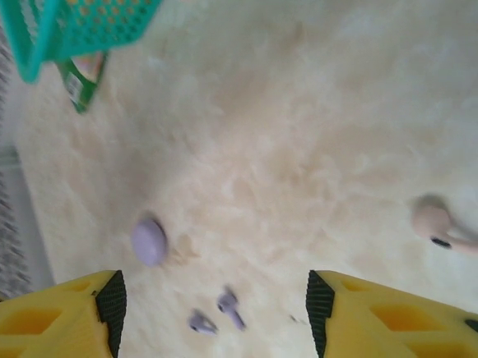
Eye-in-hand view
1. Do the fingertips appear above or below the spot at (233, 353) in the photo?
above
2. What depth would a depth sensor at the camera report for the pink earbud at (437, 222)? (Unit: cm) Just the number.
14.9
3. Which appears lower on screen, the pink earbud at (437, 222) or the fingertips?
the fingertips
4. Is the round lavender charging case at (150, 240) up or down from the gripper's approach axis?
down
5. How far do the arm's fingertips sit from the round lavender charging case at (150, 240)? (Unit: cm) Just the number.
24.7
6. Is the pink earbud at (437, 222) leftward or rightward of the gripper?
right
